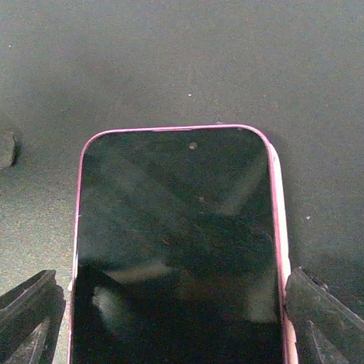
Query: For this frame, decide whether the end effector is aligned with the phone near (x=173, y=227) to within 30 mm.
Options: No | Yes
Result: Yes
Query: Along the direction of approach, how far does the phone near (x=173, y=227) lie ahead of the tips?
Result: 1.6 cm
